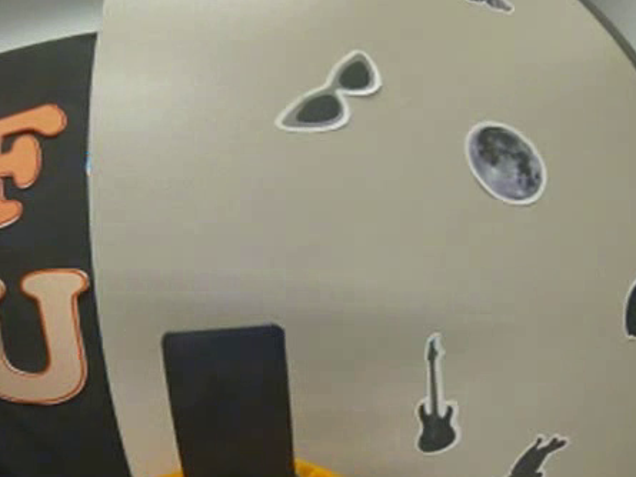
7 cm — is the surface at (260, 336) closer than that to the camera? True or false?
false
